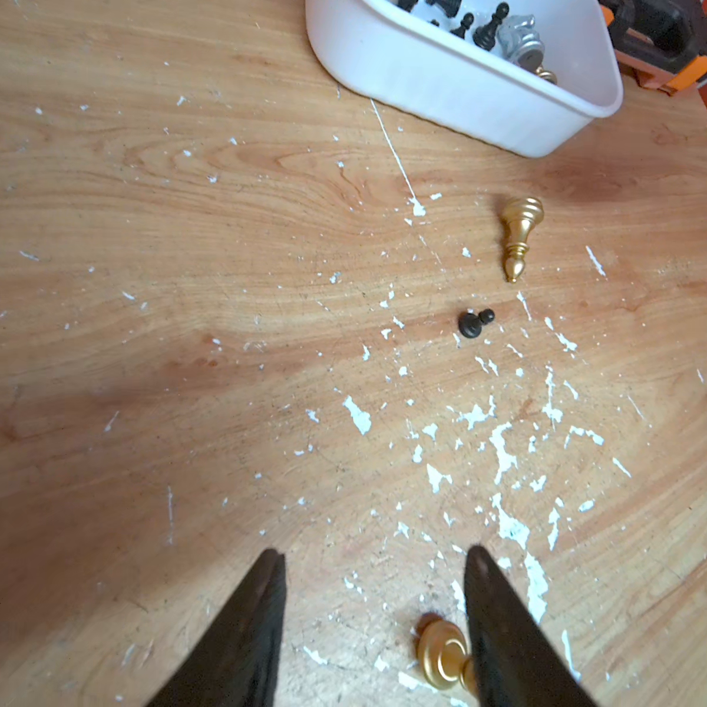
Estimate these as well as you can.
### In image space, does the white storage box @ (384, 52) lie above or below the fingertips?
Above.

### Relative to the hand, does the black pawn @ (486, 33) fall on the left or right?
Right.

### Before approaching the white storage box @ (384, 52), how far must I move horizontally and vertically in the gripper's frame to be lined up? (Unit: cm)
0.7 centimetres right / 12.6 centimetres up.

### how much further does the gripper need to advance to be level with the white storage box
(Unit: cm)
22.4 centimetres.

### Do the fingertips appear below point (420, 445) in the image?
Yes.

